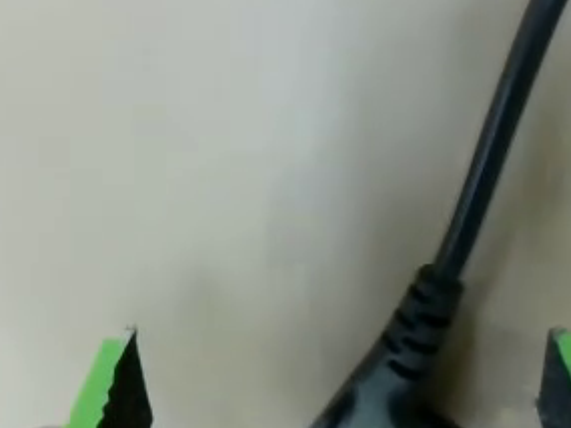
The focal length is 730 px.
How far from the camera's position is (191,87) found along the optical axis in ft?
0.555

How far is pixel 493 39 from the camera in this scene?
0.486 ft

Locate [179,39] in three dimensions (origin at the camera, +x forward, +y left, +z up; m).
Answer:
(0.166, 0.025, 0.041)

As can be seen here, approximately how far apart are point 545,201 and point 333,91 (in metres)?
0.054

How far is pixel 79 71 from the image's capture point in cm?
17.6

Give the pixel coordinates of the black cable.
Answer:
[527, 57]

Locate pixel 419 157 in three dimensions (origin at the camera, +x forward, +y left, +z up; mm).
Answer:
(160, -30, 13)

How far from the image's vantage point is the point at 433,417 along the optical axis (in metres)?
0.165

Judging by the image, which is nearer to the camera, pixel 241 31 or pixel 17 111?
pixel 241 31

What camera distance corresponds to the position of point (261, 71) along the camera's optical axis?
0.164m

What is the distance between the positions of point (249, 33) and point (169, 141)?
0.033 meters

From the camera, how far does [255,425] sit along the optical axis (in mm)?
192

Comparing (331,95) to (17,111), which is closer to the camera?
(331,95)

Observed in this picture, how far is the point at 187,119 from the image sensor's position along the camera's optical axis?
17.2 cm

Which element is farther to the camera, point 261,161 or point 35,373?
point 35,373

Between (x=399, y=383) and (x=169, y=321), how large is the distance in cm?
6.4

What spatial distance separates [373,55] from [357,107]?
1.2 cm

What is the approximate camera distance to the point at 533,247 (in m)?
0.159
